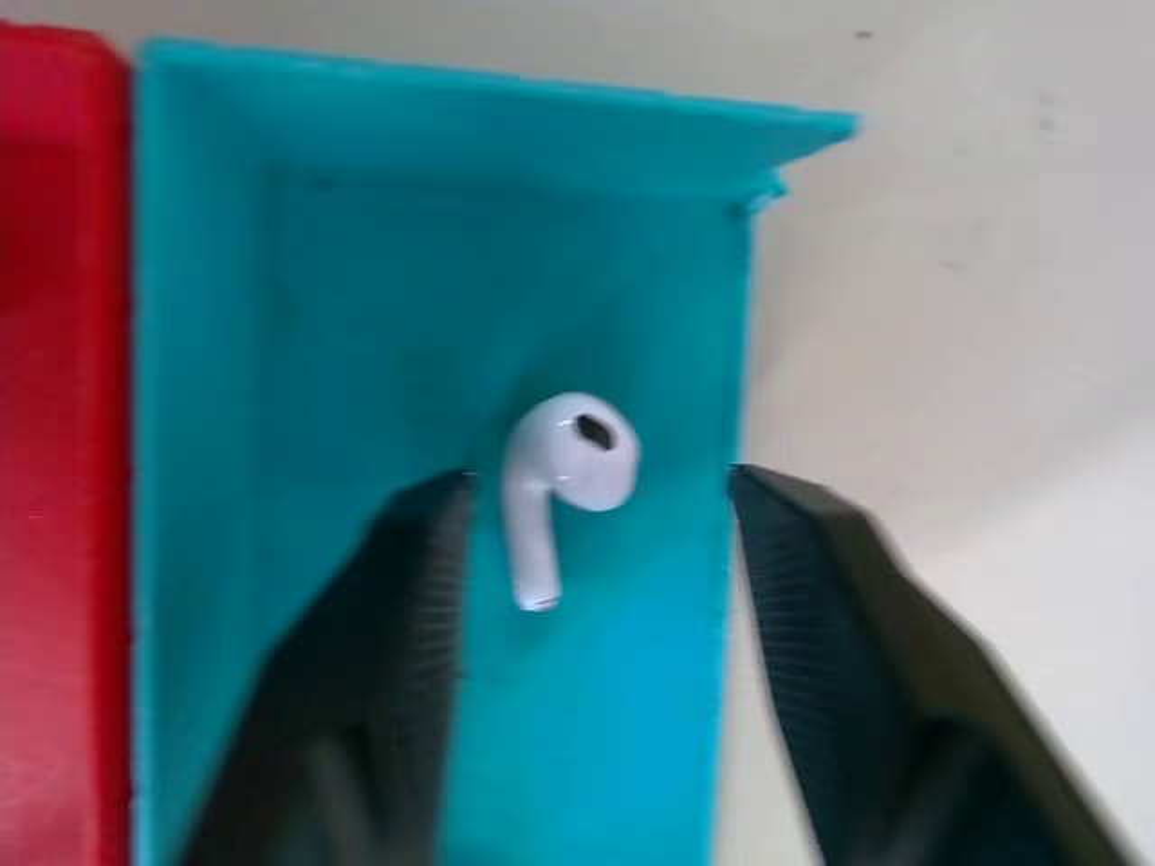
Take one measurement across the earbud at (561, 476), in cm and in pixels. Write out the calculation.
Actual size ≈ 2.8 cm
Edges: (509, 554), (610, 406)
Size in pixels = sqrt((610 - 509)^2 + (554 - 406)^2) = 179 px
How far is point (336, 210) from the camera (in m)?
0.104
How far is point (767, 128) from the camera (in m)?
0.081
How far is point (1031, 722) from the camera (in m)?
0.065
